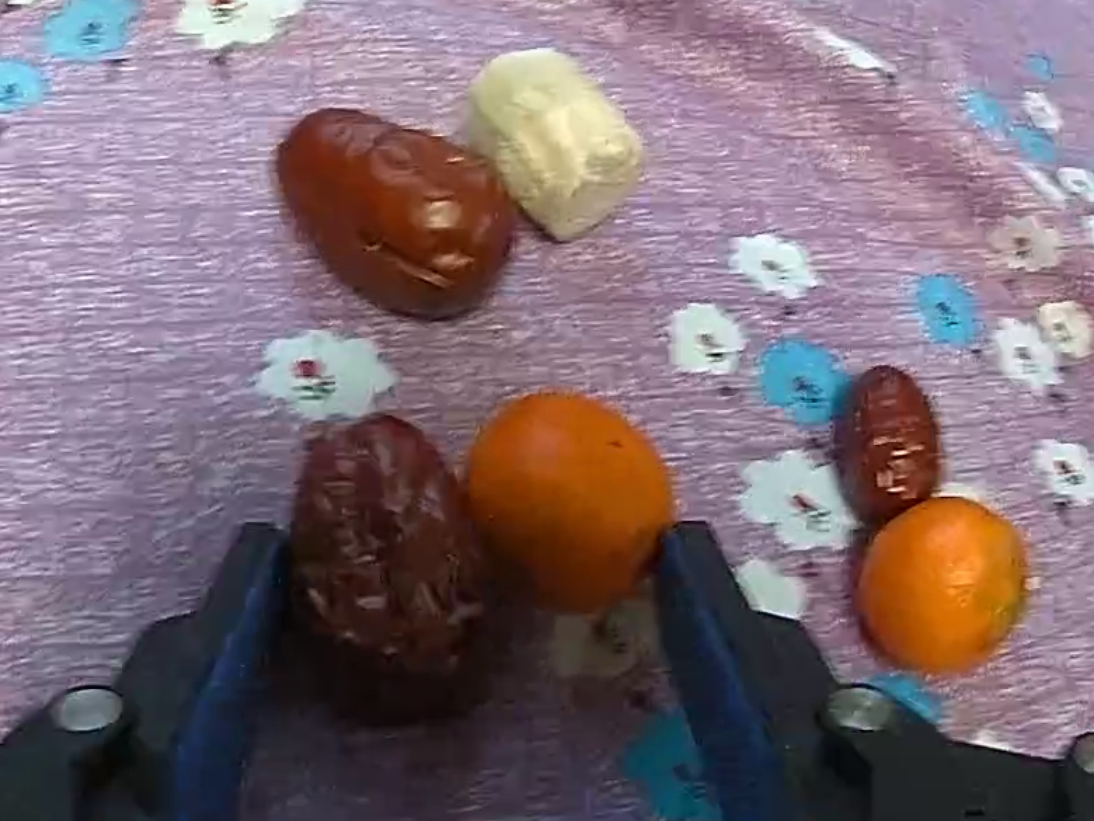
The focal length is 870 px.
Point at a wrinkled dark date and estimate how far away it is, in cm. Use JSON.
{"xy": [410, 218], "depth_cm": 14.1}
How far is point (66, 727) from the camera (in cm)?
6.9
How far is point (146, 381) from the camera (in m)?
0.136
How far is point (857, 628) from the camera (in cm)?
14.1
